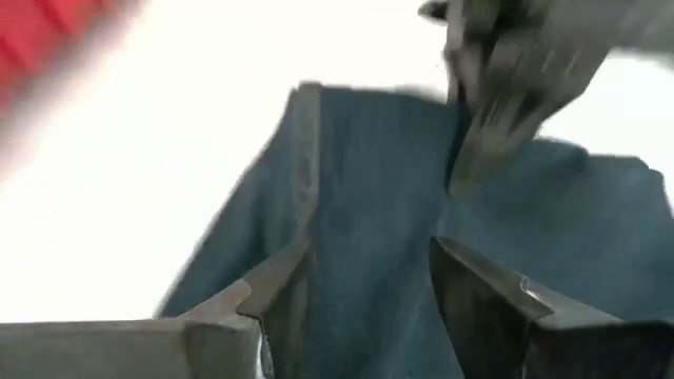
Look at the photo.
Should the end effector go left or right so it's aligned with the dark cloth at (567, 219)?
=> right
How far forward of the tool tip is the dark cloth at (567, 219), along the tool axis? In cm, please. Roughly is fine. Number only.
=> 9
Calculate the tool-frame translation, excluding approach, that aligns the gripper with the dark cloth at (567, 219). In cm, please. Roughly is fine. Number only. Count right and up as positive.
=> (13, -3)
